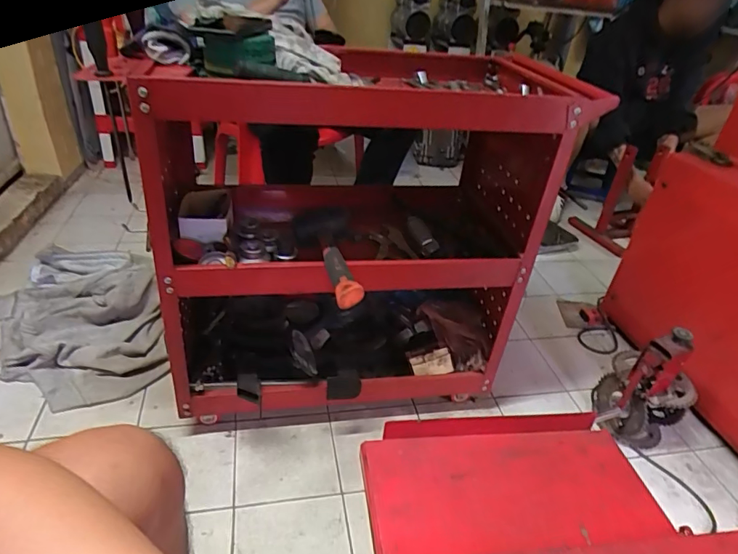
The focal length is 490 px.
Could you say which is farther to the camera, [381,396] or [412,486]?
[381,396]

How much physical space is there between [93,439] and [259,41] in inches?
18.19

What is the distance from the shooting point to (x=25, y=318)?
1.183 m

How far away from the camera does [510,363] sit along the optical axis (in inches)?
50.54

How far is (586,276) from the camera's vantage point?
1.672 m

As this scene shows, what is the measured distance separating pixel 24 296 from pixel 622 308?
163.2 centimetres

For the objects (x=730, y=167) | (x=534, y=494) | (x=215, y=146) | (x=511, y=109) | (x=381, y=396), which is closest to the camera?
(x=534, y=494)

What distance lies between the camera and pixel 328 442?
1002mm

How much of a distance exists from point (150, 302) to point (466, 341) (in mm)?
789

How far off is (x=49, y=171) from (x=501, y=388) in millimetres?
1672

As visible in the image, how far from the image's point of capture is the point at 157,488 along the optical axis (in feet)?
1.262

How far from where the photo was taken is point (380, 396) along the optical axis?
1.042 metres

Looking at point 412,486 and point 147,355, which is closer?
point 412,486

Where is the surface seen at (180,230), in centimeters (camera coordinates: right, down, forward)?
(-33.8, -8.3, 87.1)

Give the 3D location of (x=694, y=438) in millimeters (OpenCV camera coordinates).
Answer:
(742, 368, 1108)

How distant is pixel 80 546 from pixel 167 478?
0.136m

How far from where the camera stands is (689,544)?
0.564 metres

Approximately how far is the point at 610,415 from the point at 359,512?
1.842 ft

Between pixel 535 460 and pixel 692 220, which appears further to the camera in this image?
pixel 692 220

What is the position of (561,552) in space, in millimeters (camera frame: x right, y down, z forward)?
(212, 302, 534)

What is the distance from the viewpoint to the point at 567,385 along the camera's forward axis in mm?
1229

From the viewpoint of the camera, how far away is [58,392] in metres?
1.047

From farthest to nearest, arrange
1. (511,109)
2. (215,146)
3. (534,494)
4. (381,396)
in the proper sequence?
1. (215,146)
2. (381,396)
3. (511,109)
4. (534,494)
